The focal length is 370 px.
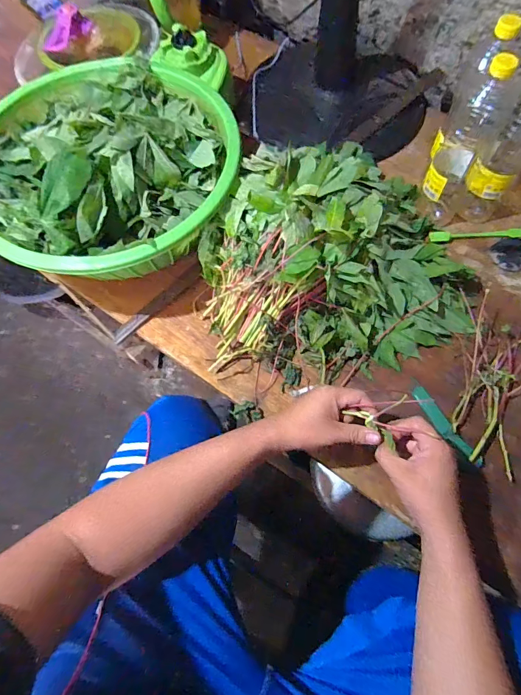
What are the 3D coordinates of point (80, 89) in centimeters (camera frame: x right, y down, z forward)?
(-31.8, -45.8, 70.6)

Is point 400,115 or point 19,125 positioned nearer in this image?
point 19,125

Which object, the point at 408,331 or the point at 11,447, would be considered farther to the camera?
the point at 11,447

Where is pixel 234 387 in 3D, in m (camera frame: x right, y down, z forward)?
(-0.041, 0.068, 0.620)

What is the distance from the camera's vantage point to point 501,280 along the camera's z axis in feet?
2.102

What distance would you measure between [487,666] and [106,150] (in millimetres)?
765

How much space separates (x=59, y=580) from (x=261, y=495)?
0.699 m

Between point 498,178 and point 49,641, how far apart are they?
0.831 metres

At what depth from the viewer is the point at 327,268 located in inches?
21.03

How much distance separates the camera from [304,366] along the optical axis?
0.611 m

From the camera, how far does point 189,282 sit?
2.245 feet

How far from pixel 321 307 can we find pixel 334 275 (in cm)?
5.3

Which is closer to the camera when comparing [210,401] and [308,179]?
[308,179]

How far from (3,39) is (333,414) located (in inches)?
50.57

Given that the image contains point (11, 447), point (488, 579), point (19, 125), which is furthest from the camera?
point (11, 447)

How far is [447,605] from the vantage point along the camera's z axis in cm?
35.5

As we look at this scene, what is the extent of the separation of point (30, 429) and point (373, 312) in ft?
3.369

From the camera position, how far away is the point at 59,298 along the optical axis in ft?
3.838

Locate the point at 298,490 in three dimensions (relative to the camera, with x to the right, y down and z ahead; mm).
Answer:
(102, 373, 947)

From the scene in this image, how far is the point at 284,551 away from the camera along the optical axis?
0.907 metres

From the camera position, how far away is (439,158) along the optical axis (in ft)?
2.118

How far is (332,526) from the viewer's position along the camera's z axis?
0.871 meters

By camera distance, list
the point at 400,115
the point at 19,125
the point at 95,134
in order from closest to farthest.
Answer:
the point at 95,134 → the point at 19,125 → the point at 400,115
